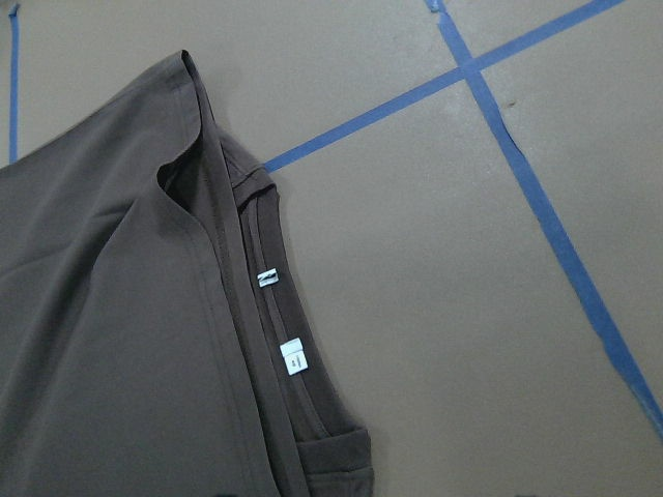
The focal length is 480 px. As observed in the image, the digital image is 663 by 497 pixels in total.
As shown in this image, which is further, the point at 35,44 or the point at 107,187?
the point at 35,44

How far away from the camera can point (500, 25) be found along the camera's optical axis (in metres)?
0.311

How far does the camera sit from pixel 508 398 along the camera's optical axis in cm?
24.1

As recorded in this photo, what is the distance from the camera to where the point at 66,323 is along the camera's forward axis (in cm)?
36.3

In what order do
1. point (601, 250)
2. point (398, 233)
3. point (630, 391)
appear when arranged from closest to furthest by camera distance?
point (630, 391), point (601, 250), point (398, 233)

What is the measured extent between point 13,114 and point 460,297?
0.472 meters

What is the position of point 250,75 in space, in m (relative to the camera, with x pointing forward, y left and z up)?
(0.378, 0.065, 0.136)

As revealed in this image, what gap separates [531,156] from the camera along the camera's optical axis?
0.276 m

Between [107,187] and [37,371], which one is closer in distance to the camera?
[37,371]

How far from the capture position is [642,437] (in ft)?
0.711

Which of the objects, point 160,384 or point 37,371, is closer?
point 160,384

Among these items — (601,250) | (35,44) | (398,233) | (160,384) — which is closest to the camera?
(601,250)

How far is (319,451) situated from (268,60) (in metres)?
0.286

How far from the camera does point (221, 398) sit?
29.6 centimetres

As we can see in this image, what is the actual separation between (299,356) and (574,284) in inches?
6.16

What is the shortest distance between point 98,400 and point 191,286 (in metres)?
0.100

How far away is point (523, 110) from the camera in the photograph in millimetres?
287

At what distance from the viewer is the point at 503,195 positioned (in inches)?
10.83

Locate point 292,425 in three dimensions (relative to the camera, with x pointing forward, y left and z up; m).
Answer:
(0.275, 0.023, -0.102)

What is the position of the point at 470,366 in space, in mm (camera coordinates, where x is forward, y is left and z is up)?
(253, -73, -63)

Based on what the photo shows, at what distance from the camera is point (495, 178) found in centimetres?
28.0

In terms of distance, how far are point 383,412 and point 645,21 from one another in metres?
0.271

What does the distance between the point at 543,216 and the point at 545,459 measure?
12.4 centimetres
